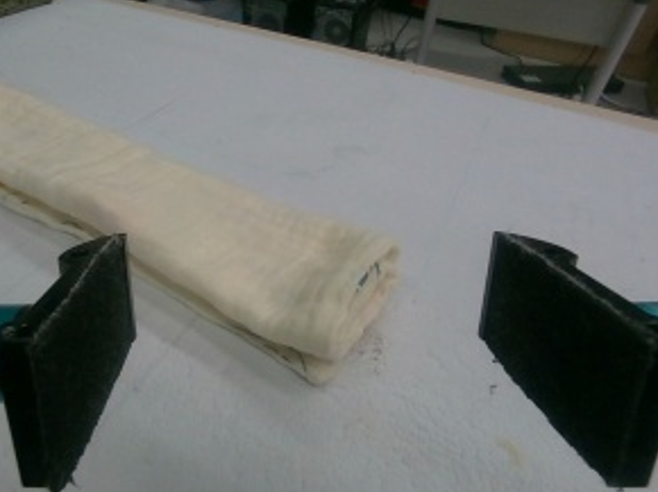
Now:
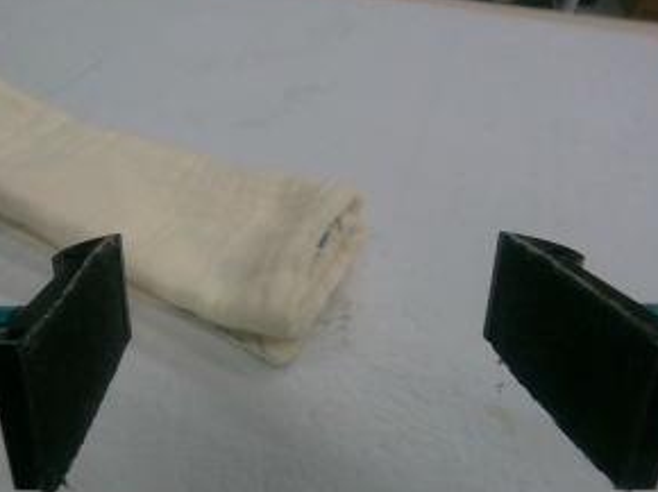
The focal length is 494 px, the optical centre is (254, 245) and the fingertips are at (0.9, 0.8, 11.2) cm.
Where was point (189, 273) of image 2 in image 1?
[245, 294]
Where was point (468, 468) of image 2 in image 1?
[477, 489]
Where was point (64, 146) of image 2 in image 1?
[147, 174]
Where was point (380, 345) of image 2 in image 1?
[406, 377]
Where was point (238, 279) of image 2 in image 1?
[287, 303]
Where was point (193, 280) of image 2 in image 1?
[248, 300]
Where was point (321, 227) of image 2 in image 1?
[362, 268]
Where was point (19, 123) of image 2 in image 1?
[110, 150]
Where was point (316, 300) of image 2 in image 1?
[353, 330]
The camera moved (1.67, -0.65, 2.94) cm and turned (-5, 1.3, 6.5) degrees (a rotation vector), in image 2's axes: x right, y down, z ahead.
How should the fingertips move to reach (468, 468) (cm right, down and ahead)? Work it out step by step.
In image 1: (477, 489)
Lens distortion: small
With the camera's turn undone = (477, 489) rotated by (5, -1.3, -6.5) degrees = (479, 411)
Parallax in y = 411 - 468 = -57 px
Pixels from centre = 411 - 245 = 166 px
Depth = (focal length × move down - pixels from centre × move ahead) / parallax = (494 × (-0.65) - 166 × 2.94) / (-57) = (-321.1 - 488.04) / (-57) = -809.14 / (-57) = 14.2 cm
Right of the camera = (x - centre x) × depth / focal length = (468 - 254) × 14.2 / 494 = 6.2 cm
Down from the camera = (y - centre y) × depth / focal length = (468 - 245) × 14.2 / 494 = 6.4 cm
Offset = (right, down, depth) - fingertips = (6.2, 6.4, 14.2) - (0.9, 0.8, 11.2) = (5.3, 5.6, 3.0) cm
Is that point where the fingertips would close? no
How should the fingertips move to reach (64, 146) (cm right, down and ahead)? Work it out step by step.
In image 1: (147, 174)
Lens distortion: small
With the camera's turn undone = (147, 174) rotated by (5, -1.3, -6.5) degrees = (123, 142)
Parallax in x = 123 - 64 = 59 px
Pixels from centre = 123 - 254 = -131 px
Depth = (focal length × move right - pixels from centre × move ahead) / parallax = (494 × 1.67 - (-131) × 2.94) / 59 = (824.98 - (-385.14)) / 59 = 1210.12 / 59 = 20.5 cm
Right of the camera = (x - centre x) × depth / focal length = (64 - 254) × 20.5 / 494 = -7.9 cm
Down from the camera = (y - centre y) × depth / focal length = (146 - 245) × 20.5 / 494 = -4.1 cm
Offset = (right, down, depth) - fingertips = (-7.9, -4.1, 20.5) - (0.9, 0.8, 11.2) = (-8.8, -4.9, 9.3) cm
Is that point where the fingertips would close? no
